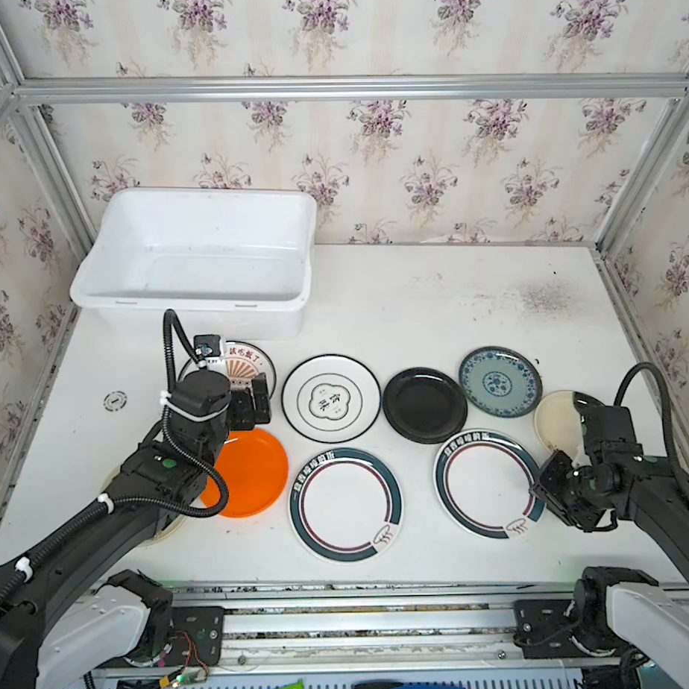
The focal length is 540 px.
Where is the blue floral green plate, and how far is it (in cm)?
(502, 383), 101.1 cm
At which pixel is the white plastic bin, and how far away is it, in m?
(232, 265), 1.198 m
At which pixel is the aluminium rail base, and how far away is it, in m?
(334, 640), 0.752 m
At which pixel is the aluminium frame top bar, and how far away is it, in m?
(665, 83), 0.991 m
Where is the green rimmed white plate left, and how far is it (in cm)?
(346, 505), 85.5 cm
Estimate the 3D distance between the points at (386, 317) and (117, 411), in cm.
53.7
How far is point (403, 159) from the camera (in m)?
1.153
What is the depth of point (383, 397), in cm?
97.0
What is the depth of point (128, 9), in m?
0.938
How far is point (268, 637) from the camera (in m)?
0.749
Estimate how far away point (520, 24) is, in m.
0.948
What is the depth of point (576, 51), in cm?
97.5
